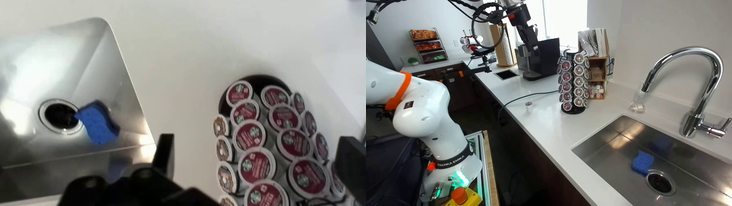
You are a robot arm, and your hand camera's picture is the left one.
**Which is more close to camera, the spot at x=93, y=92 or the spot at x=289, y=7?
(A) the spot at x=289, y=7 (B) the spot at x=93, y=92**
(A) the spot at x=289, y=7

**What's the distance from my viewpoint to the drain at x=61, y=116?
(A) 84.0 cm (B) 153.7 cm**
(A) 84.0 cm

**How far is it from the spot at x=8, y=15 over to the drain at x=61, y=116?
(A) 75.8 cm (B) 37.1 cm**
(B) 37.1 cm

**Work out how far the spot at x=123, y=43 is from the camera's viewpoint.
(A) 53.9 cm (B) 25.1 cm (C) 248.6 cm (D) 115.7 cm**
(A) 53.9 cm

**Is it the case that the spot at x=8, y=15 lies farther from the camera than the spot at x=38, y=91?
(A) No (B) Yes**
(A) No

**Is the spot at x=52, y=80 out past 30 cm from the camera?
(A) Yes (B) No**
(A) Yes

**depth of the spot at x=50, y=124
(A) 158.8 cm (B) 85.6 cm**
(B) 85.6 cm

